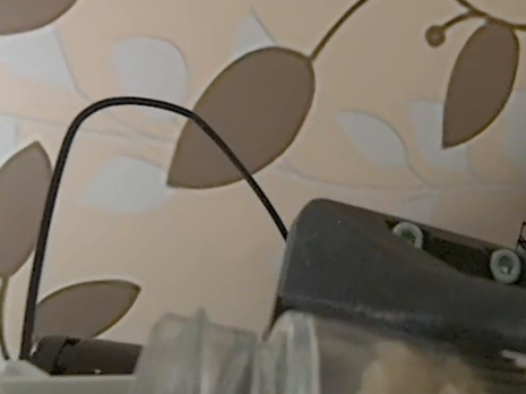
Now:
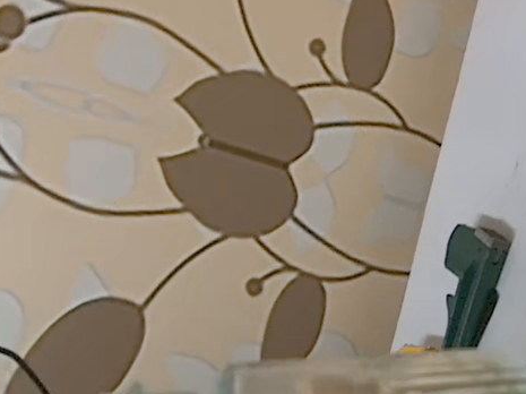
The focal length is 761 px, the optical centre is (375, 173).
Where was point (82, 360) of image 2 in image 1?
[250, 116]
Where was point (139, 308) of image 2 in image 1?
[307, 60]
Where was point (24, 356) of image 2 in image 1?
[192, 109]
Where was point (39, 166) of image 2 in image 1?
out of view
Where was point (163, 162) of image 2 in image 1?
out of view
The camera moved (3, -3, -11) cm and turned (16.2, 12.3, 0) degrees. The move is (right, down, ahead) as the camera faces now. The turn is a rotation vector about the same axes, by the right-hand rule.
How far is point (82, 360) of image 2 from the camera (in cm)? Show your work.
Match in image 1: (250, 116)
Lens distortion: small, but non-square pixels can throw off triangulation
Depth ≈ 71.7 cm
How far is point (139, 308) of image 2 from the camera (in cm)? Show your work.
Match in image 1: (307, 60)
Lens distortion: small, but non-square pixels can throw off triangulation
Depth ≈ 73.2 cm
